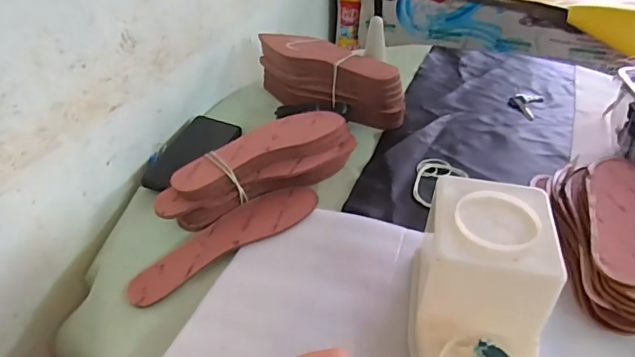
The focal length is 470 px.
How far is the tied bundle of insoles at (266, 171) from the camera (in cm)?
60.6
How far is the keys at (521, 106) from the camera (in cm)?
79.4
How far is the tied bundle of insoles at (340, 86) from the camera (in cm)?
74.3
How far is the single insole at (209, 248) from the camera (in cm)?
53.5
